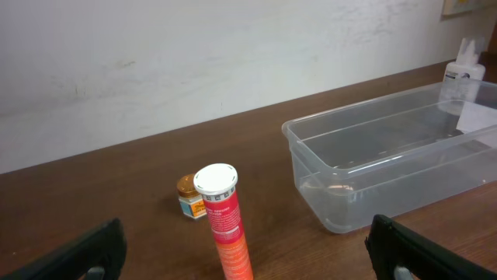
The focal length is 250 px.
hey, could you tell me where the small gold-lidded jar is compared to the gripper's fingertips? i'd like x, y, z in millimeters, with the camera's axes being x right, y down, z forward.
(-76, 42, 236)

